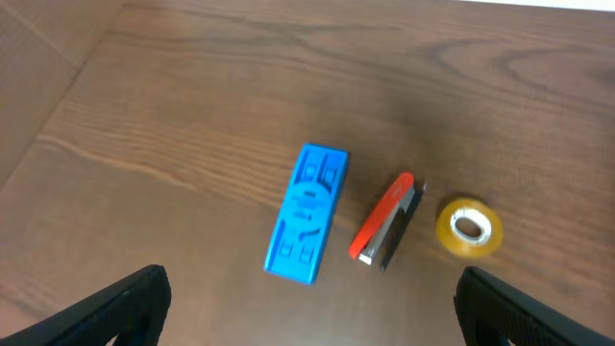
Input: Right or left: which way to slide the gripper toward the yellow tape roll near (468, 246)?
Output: Right.
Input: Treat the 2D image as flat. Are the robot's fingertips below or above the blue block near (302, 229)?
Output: Below.
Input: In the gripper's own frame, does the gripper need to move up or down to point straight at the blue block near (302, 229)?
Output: Down.
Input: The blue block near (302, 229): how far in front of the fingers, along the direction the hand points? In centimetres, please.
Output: Around 18.8 centimetres.
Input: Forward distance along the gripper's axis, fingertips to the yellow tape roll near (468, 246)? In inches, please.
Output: Around 6.3 inches.
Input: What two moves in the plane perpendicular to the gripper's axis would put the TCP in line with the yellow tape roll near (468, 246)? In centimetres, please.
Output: 14.8 centimetres to the right and 11.5 centimetres down.
